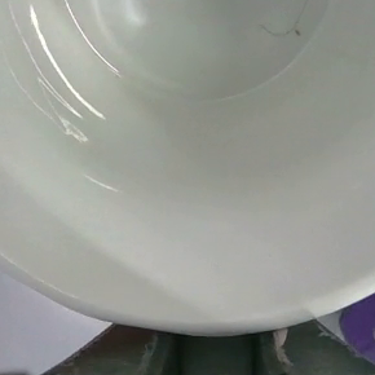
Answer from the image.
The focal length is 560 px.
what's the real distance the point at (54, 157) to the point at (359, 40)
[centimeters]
6.6 cm
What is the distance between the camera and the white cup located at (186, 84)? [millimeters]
138 mm
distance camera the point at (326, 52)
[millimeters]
126 mm
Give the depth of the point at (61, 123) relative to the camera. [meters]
0.113 m
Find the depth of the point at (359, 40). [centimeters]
11.5 cm
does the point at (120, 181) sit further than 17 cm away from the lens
no
